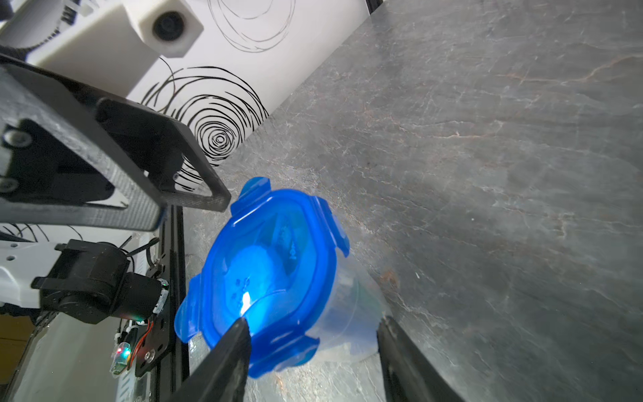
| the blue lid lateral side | Left. |
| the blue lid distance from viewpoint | 4.6 in. |
